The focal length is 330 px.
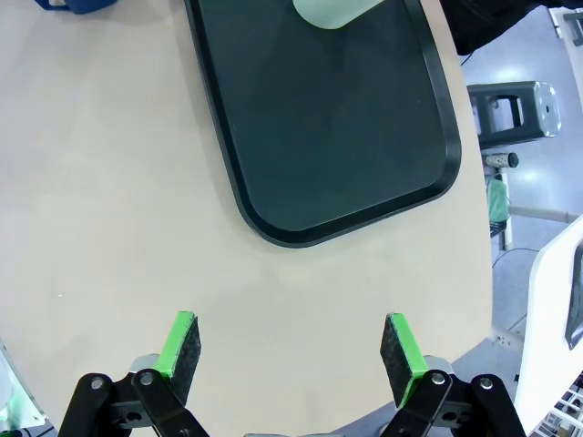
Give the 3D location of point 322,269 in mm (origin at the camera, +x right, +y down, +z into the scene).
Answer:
(29, 43, 325)

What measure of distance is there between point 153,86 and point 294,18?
0.492 feet

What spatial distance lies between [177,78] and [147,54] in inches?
1.51

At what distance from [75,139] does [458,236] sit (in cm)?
43.5

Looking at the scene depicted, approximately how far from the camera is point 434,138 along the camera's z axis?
1.133 feet

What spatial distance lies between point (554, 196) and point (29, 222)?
102.35 inches

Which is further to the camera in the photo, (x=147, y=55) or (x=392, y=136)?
(x=392, y=136)

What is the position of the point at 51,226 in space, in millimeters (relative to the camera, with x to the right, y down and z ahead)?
(-216, -1, 238)

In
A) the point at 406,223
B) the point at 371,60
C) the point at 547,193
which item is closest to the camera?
the point at 371,60

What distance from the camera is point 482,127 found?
1413mm

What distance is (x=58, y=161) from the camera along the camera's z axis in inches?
9.16

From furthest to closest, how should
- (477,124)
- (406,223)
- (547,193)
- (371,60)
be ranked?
(547,193)
(477,124)
(406,223)
(371,60)

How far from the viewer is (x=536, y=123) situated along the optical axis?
3.577 feet

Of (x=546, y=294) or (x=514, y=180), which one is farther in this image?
(x=514, y=180)

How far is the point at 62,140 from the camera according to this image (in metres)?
0.231

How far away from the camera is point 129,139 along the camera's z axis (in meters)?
0.252

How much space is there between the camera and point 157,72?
249 mm

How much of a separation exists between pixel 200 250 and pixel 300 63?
0.648ft

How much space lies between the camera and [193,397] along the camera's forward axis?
0.301 metres

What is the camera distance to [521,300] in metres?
1.780

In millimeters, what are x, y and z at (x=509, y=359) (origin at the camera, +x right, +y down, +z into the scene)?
(1485, 905, 1773)

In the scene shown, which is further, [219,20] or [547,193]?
[547,193]

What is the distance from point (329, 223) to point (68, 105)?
269mm
